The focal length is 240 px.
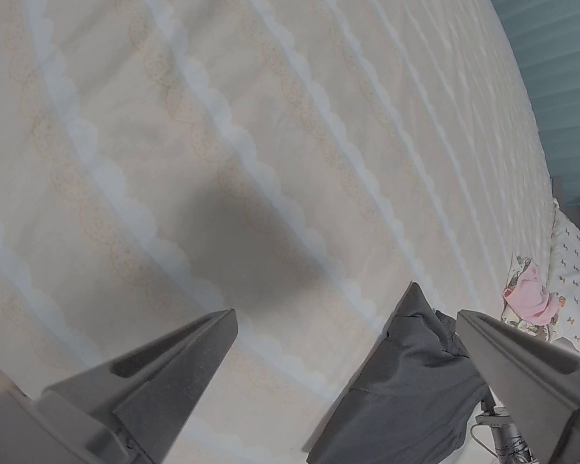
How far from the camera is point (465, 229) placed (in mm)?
294

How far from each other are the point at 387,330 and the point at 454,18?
1.850 feet

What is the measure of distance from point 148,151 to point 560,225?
157.2cm

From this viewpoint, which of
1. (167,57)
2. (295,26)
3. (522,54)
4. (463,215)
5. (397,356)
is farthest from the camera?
(522,54)

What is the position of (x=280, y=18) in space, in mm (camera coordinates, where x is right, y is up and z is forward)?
(-16, 168, 152)

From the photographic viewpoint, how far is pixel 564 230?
75.0 cm

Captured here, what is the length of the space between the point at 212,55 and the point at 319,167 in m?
0.111

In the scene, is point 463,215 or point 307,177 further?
point 463,215

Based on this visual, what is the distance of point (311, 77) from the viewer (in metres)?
0.170

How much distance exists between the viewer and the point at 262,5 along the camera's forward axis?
14.4 cm

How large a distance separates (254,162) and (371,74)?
152mm

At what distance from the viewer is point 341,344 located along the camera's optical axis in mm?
200

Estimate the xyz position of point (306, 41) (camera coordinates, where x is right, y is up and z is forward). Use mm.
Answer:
(6, 155, 164)

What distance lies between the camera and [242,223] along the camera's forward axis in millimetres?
158

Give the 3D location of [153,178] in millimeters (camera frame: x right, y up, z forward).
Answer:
(-79, 28, 132)

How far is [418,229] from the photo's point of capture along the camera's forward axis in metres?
0.240

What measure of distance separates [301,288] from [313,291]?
10mm

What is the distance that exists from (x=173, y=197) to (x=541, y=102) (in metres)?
1.692

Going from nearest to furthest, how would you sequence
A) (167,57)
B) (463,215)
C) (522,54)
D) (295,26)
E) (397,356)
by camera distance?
(167,57) < (295,26) < (397,356) < (463,215) < (522,54)

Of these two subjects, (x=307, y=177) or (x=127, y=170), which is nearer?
(x=127, y=170)

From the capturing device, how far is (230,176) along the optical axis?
0.152 metres

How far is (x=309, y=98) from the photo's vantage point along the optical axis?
6.74 inches

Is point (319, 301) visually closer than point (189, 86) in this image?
No
